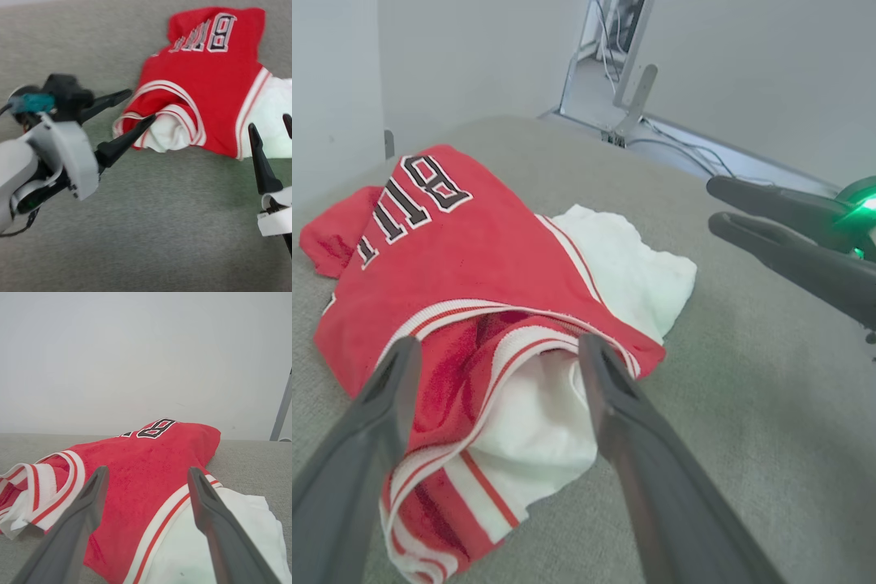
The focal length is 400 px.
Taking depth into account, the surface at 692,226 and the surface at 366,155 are 40.4 cm apart.
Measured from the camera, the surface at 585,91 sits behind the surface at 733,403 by 92.6 cm.
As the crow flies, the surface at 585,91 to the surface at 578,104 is 7.3 cm.
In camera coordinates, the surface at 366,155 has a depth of 47.1 cm.
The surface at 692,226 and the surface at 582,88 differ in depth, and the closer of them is the surface at 692,226.
